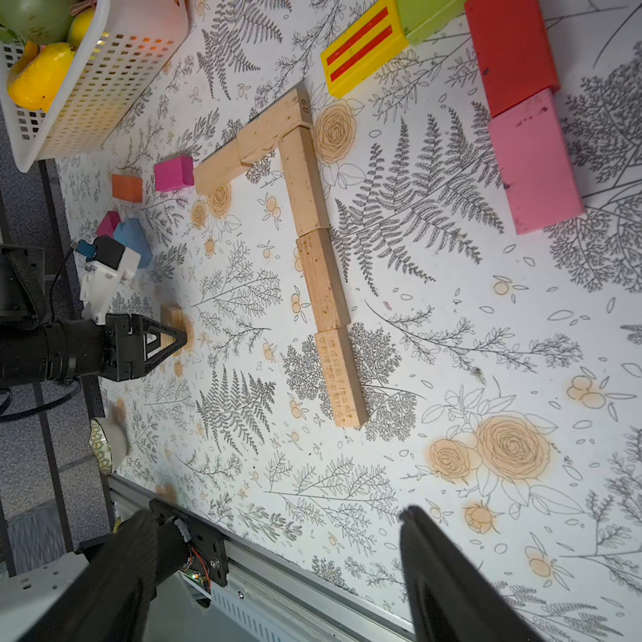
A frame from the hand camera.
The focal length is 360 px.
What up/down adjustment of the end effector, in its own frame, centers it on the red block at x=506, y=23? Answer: Up 13.4 cm.
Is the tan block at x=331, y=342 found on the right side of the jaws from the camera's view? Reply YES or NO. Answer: YES.
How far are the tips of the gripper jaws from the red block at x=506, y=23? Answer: 24.4 cm.
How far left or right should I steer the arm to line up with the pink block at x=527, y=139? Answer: Right 12.9 cm.
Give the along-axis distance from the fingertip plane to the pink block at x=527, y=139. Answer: 14.4 cm.
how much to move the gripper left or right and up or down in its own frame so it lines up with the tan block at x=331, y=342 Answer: Right 4.4 cm, then down 5.4 cm.
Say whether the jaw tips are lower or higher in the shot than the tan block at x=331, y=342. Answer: Lower.
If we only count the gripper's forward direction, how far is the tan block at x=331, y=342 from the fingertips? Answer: 19.1 cm.
